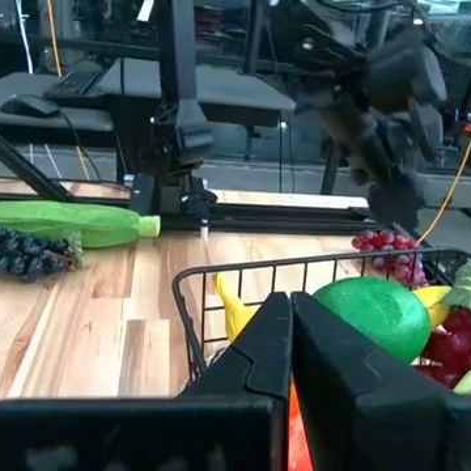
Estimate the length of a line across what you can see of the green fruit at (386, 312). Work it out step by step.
Real span ≈ 6.3 cm
Edges: (342, 280), (425, 341)
Span in the image = sqrt((425 - 342)^2 + (341 - 280)^2) = 103 px
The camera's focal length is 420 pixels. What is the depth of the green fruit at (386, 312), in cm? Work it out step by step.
Depth = focal length * real span / span in the image = 420 * 6.3 / 103 = 25.7 cm
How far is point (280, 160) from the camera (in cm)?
350.0
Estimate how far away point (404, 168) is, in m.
0.507
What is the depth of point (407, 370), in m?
0.065
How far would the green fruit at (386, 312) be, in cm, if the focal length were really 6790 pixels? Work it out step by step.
Depth = focal length * real span / span in the image = 6790 * 6.3 / 103 = 415.3 cm
